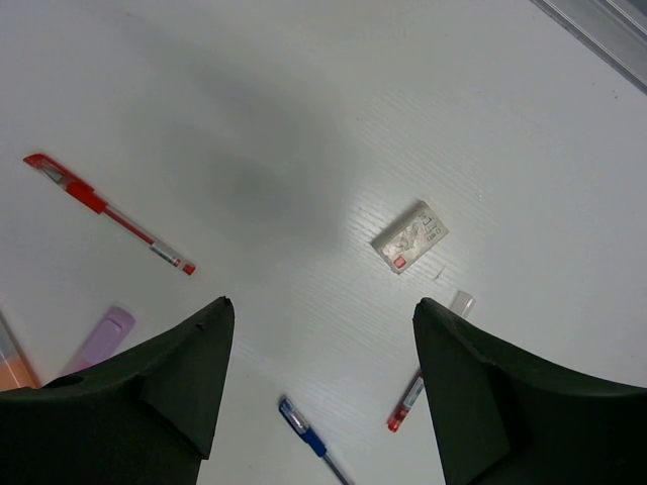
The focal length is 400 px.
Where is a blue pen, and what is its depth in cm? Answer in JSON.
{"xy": [293, 416], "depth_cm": 35.3}
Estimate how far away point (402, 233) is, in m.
0.317
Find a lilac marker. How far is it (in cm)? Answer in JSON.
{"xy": [115, 325], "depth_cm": 31.8}
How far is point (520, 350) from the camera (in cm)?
9.2
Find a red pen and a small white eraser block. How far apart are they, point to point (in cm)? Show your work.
Red pen: at (79, 189), depth ≈ 30.4 cm
Small white eraser block: at (419, 229), depth ≈ 31.6 cm
Gap in the image plane ≈ 26.6 cm
Depth gap = 31.6 − 30.4 = 1.2 cm
Distance = √(gap in the image plane² + depth gap²) = √(26.6² + 1.2²) = 26.6 cm
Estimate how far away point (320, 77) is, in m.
0.303
